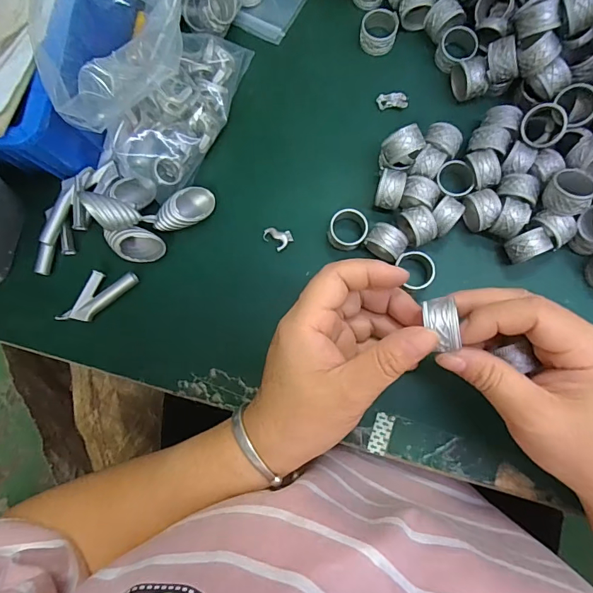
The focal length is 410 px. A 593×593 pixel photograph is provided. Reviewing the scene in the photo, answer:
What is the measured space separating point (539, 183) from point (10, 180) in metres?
0.384

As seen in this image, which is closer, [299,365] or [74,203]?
[299,365]

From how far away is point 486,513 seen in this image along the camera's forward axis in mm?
294

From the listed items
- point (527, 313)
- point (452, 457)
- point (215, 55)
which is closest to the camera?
point (527, 313)

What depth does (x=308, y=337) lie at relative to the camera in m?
0.213

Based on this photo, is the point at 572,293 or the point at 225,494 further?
the point at 572,293

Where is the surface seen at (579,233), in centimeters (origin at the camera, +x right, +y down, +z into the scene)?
(19.4, -4.3, 28.5)

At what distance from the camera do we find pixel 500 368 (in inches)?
8.49

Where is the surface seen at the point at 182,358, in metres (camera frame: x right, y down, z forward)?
(-0.086, 0.046, 0.311)

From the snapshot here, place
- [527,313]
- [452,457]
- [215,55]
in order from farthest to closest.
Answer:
[215,55], [452,457], [527,313]

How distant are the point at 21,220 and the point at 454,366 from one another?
0.334m

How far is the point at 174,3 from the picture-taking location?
265 millimetres

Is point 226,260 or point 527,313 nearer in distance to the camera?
point 527,313

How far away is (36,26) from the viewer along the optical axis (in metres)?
0.250

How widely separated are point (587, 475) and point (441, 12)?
0.316 m

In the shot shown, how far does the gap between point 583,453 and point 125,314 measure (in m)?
0.300

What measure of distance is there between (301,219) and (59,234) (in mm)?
185

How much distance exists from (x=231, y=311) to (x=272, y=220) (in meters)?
0.076

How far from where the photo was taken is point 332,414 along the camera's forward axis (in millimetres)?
207

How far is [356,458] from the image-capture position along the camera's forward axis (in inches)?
11.83

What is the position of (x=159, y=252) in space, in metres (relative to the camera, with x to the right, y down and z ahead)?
(-0.104, -0.033, 0.313)

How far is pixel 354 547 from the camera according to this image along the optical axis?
190 mm

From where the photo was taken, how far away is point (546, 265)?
0.302 m
